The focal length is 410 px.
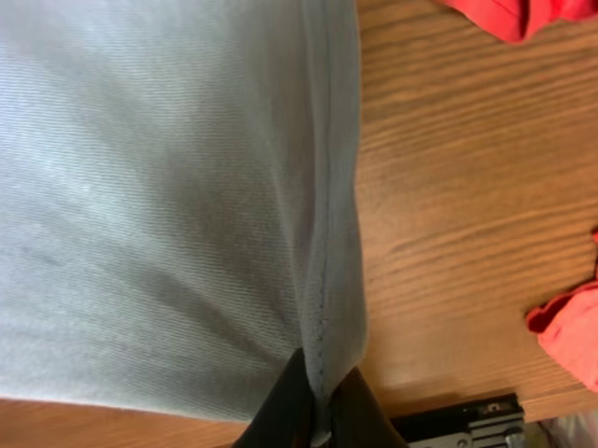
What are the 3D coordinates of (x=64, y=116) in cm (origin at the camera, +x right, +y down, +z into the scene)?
(-10.9, -5.0, 19.3)

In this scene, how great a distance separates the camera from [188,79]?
0.183 m

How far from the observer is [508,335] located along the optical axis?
31.4 cm

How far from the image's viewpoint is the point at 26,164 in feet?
0.671

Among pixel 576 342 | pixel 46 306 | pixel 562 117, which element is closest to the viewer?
pixel 562 117

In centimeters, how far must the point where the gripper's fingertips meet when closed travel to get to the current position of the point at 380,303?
20.6

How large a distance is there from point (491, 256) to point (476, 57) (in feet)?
0.442

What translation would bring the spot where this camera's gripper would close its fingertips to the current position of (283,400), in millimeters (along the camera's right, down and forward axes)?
(-7, -5, -28)

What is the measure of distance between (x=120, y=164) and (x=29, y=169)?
0.155 feet

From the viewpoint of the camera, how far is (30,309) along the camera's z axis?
238 mm

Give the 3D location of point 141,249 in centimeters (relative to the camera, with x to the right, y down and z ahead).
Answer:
(-8.2, 1.3, 21.6)

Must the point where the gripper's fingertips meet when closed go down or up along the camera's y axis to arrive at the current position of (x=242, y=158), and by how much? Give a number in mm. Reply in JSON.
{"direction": "up", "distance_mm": 66}

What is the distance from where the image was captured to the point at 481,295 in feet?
0.949

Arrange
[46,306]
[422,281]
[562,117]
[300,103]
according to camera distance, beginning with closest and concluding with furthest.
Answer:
1. [300,103]
2. [562,117]
3. [46,306]
4. [422,281]

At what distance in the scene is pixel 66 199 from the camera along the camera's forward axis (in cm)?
21.1

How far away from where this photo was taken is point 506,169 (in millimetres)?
233

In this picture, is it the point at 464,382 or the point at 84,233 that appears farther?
the point at 464,382

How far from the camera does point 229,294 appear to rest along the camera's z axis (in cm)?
21.4

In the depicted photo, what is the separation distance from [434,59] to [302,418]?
190 millimetres

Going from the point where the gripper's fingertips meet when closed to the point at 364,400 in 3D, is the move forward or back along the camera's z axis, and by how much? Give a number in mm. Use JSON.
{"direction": "back", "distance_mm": 29}

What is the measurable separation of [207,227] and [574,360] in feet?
1.041

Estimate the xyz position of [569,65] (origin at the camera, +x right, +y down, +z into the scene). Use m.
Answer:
(0.140, -0.082, 0.200)

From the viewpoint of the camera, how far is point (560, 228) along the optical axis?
25.7 cm

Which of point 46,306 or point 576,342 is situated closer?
point 46,306

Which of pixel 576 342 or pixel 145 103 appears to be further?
pixel 576 342

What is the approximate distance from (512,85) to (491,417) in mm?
291

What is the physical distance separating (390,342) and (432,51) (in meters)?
0.217
